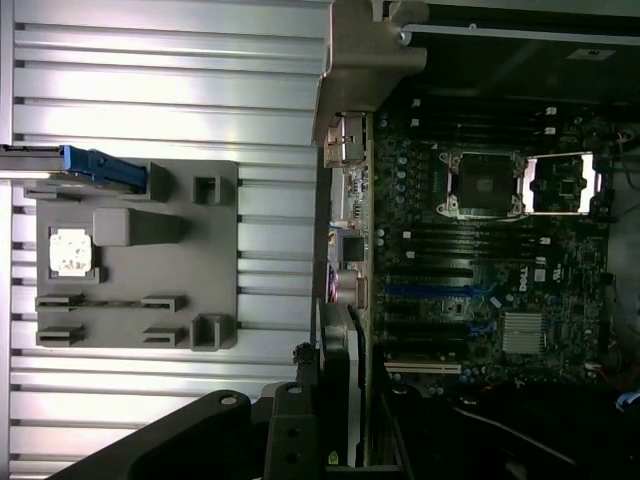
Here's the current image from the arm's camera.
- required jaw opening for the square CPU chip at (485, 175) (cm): 6.1
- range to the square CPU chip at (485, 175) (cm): 42.0
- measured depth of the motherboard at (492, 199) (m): 0.421
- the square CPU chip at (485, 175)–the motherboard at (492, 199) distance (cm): 2.7
